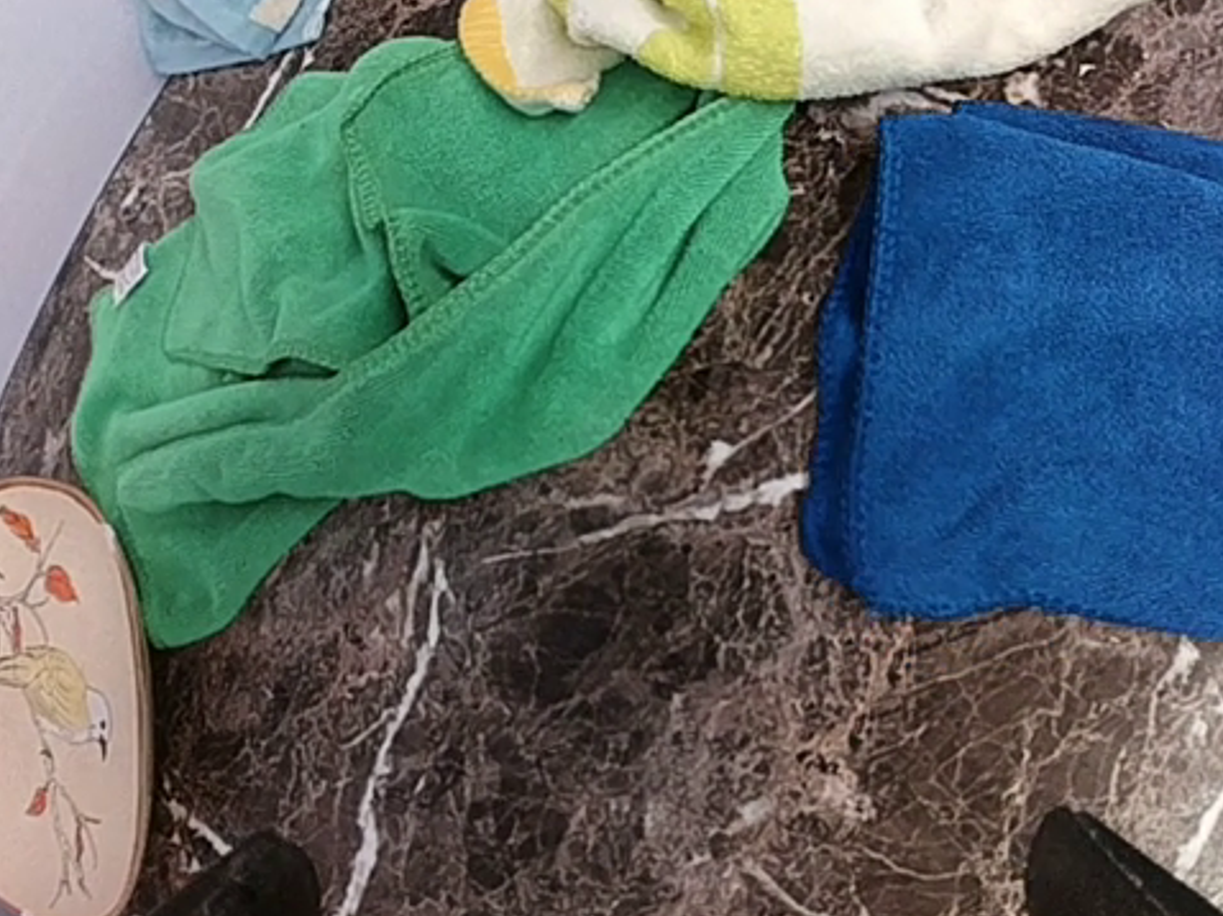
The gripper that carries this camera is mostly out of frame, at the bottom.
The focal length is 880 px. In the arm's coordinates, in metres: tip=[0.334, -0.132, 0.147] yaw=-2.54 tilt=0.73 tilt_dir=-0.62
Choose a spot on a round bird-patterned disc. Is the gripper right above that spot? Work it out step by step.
Round bird-patterned disc: at (37, 699)
Spot straight below the gripper: (823, 750)
Gap right in the image: about -0.325 m
Gap up in the image: about -0.007 m, ignoring height (the point only appears above the landing spot because of the viewpoint)
Image right, in the arm's axes = (cos(yaw), sin(yaw)) = (cos(-2.54), sin(-2.54)) = (-0.824, -0.566)
Image up, in the arm's axes = (-sin(yaw), cos(yaw)) = (0.566, -0.824)
Move = gap right * image right + gap up * image up = -0.325 * (-0.824, -0.566) + (-0.007) * (0.566, -0.824) = (0.264, 0.190) m
Target = tip + move = (0.334, -0.132) + (0.264, 0.190) = (0.598, 0.058) m
Distance to move = sqrt(0.264^2 + 0.190^2) = 0.325 m
Lined up (within 0.02 m)? 0.325 >= 0.02, so no
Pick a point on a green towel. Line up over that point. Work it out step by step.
Green towel: at (428, 290)
Spot straight below the gripper: (823, 750)
Gap right in the image: about -0.099 m
Gap up in the image: about 0.128 m
Image right, in the arm's axes = (cos(yaw), sin(yaw)) = (cos(-2.54), sin(-2.54)) = (-0.824, -0.566)
Image up, in the arm's axes = (-sin(yaw), cos(yaw)) = (0.566, -0.824)
Move = gap right * image right + gap up * image up = -0.099 * (-0.824, -0.566) + 0.128 * (0.566, -0.824) = (0.154, -0.049) m
Target = tip + move = (0.334, -0.132) + (0.154, -0.049) = (0.488, -0.181) m
Distance to move = sqrt(0.154^2 + (-0.049)^2) = 0.162 m
Lined up before moving (within 0.02 m)? 0.162 >= 0.02, so no
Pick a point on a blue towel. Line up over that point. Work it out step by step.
Blue towel: at (1150, 377)
Spot straight below the gripper: (823, 750)
Gap right in the image: about 0.093 m
Gap up in the image: about 0.089 m
Image right, in the arm's axes = (cos(yaw), sin(yaw)) = (cos(-2.54), sin(-2.54)) = (-0.824, -0.566)
Image up, in the arm's axes = (-sin(yaw), cos(yaw)) = (0.566, -0.824)
Move = gap right * image right + gap up * image up = 0.093 * (-0.824, -0.566) + 0.089 * (0.566, -0.824) = (-0.026, -0.126) m
Target = tip + move = (0.334, -0.132) + (-0.026, -0.126) = (0.308, -0.258) m
Distance to move = sqrt((-0.026)^2 + (-0.126)^2) = 0.129 m
Lined up before moving (within 0.02 m)? 0.129 >= 0.02, so no
